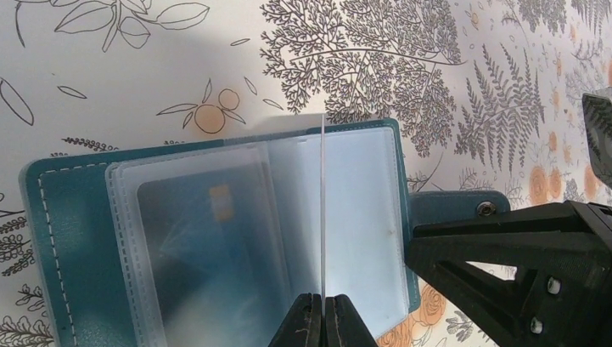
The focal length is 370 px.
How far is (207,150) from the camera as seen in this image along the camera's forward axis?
4.41 inches

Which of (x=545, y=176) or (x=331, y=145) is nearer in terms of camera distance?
(x=331, y=145)

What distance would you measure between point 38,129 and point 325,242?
103 millimetres

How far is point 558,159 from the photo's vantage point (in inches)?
13.62

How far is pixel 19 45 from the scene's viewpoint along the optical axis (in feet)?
0.339

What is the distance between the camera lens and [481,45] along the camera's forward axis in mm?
261

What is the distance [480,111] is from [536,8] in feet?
0.489

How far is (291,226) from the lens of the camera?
0.453 ft

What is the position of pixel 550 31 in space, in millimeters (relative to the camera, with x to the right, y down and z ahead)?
(233, -135, 342)

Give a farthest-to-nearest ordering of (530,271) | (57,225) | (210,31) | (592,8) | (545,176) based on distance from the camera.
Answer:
(592,8) > (545,176) > (530,271) > (210,31) > (57,225)

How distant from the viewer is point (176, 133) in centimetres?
12.8

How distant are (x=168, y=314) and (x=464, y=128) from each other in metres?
0.213

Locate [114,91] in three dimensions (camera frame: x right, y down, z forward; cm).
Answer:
(-6.0, -2.6, 11.7)

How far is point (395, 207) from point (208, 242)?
101 mm

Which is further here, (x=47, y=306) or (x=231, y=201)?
(x=231, y=201)

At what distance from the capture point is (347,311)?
78 mm

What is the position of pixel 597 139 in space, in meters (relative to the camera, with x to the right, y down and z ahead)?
(0.131, -0.015, 0.160)

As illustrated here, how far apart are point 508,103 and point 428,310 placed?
6.96 inches

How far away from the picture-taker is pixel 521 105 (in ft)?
0.979

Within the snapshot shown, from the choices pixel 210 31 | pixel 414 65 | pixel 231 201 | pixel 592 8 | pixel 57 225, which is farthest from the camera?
pixel 592 8

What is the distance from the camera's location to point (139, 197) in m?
0.096

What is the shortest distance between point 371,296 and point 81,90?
0.456 feet

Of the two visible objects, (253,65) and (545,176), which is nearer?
(253,65)
